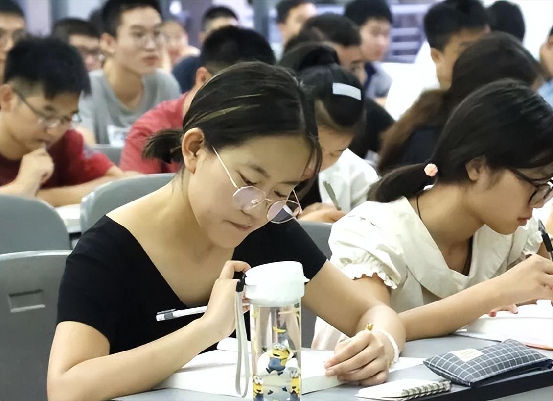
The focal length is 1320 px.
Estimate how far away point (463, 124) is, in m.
2.12
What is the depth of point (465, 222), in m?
2.19
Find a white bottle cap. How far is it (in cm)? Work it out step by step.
Location: (275, 284)
Opposite edges: (244, 288), (308, 280)
Span in the image = √((308 - 244)² + (288 - 280)²) = 64 px
True span ≈ 7.5 cm
Distance = focal length × true span / span in the image = 1320 × 7.5 / 64 = 154.7 cm
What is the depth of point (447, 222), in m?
2.18
